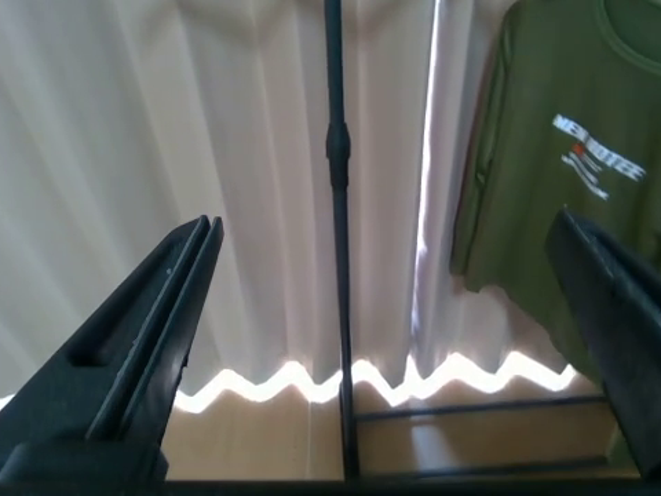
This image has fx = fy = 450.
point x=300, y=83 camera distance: 28.0 inches
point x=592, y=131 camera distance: 24.1 inches
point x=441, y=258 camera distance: 37.1 inches
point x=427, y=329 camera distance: 42.8 inches
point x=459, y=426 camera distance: 44.1 inches
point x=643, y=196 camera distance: 22.8 inches
